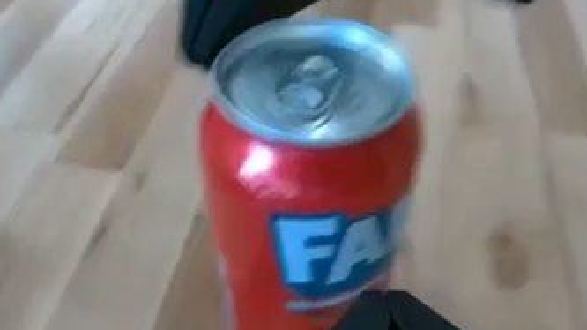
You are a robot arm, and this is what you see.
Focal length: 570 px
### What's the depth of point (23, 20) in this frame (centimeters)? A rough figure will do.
41 centimeters from the camera.

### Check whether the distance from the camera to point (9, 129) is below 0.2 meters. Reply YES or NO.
NO

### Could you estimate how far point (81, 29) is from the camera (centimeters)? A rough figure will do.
Roughly 40 centimeters.

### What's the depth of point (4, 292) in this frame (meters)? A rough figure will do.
I'd say 0.25 meters.

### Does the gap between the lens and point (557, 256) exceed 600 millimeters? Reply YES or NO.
NO

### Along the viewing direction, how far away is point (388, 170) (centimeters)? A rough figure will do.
14 centimeters or so.

